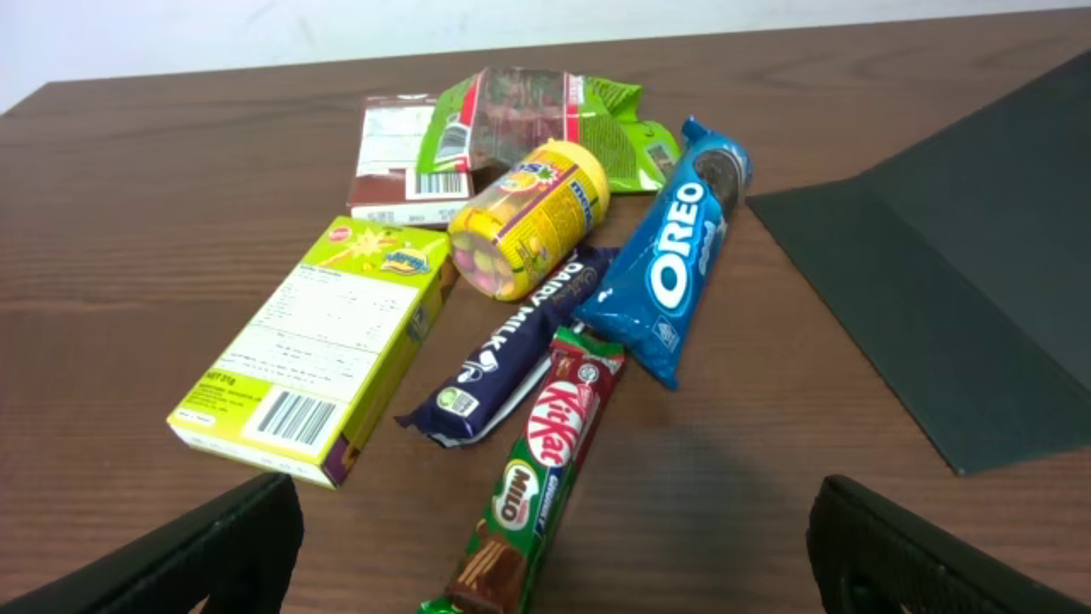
Input: Would the yellow-green snack box go between two walls 20 centimetres apart?
A) No
B) Yes
Output: B
Input: Find the distance between the green packet located at (517, 108) and the camera.
A) 39.6 centimetres
B) 87.5 centimetres
C) 58.9 centimetres
D) 129.9 centimetres
Output: A
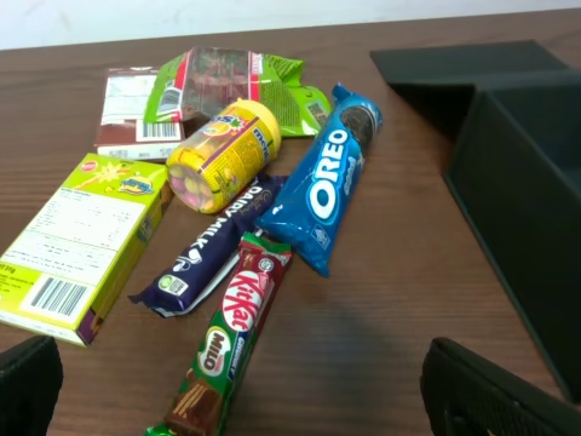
Input: Find the distance between the yellow-green snack box and the camera.
A) 45.6 centimetres
B) 12.6 centimetres
C) 23.9 centimetres
D) 6.6 centimetres
Output: C
